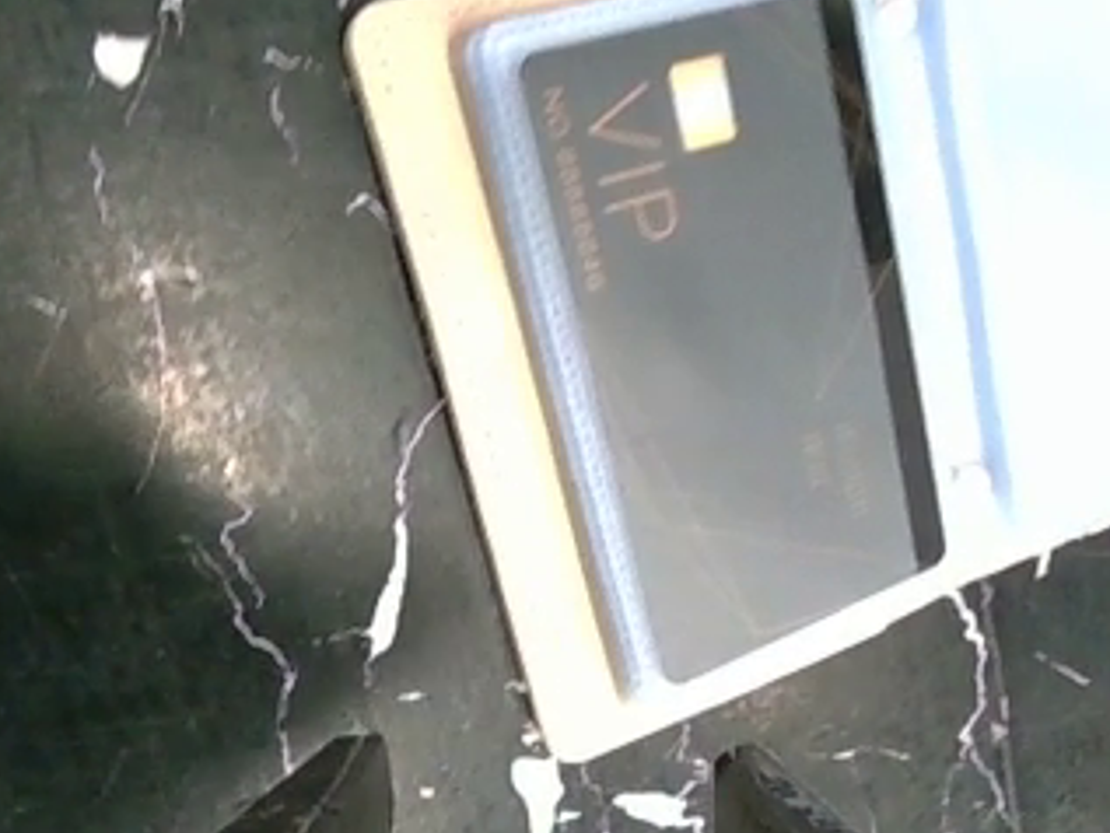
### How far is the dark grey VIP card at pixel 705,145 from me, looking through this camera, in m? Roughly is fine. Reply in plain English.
The camera sees the dark grey VIP card at pixel 705,145 at a depth of 0.18 m.

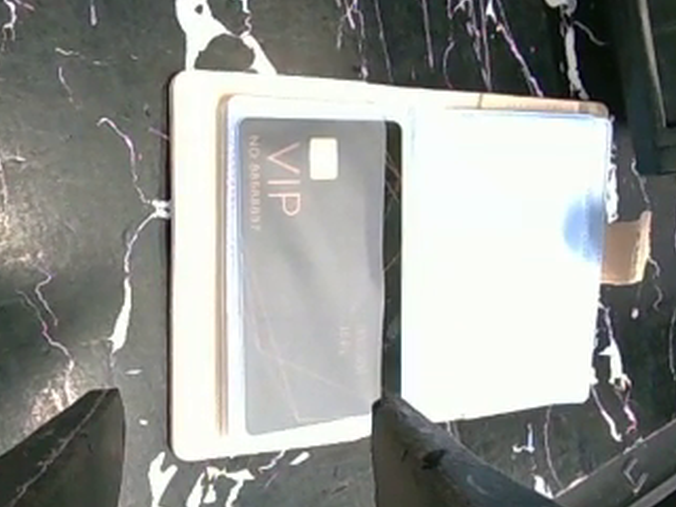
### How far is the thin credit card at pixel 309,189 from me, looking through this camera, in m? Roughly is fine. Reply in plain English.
The camera sees the thin credit card at pixel 309,189 at a depth of 0.23 m.

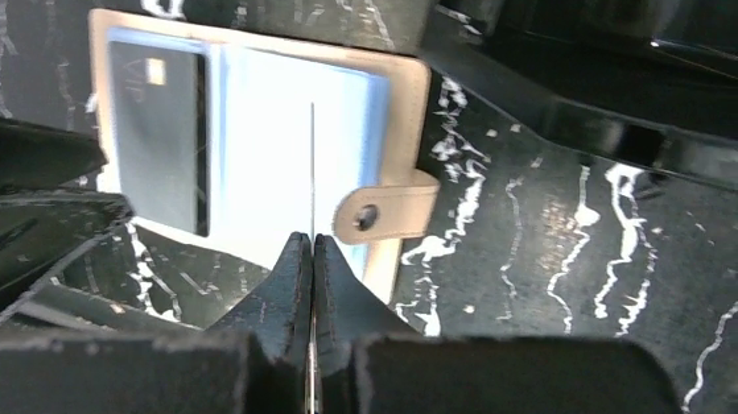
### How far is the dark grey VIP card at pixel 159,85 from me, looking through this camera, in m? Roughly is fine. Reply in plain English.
The camera sees the dark grey VIP card at pixel 159,85 at a depth of 0.22 m.

